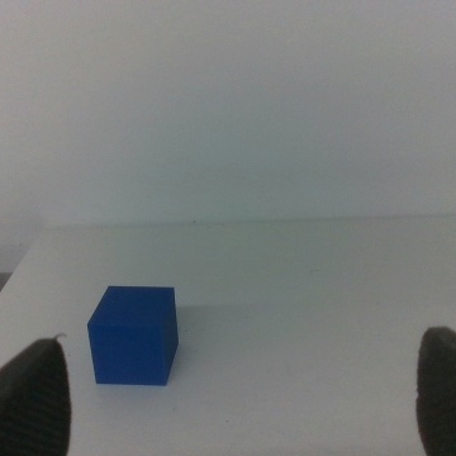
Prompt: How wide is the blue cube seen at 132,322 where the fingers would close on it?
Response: 63 mm.

